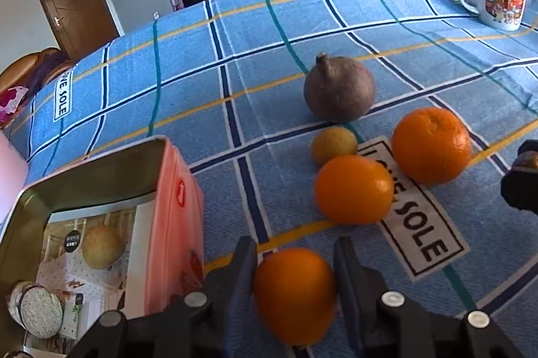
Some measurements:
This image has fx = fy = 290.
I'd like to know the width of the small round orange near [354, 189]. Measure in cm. 3.8 centimeters
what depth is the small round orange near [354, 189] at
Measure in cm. 12.6 centimeters
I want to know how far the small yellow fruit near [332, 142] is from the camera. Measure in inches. 6.5 inches
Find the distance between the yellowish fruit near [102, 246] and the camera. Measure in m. 0.131 meters
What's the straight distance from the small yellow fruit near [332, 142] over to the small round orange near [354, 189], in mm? 45 millimeters
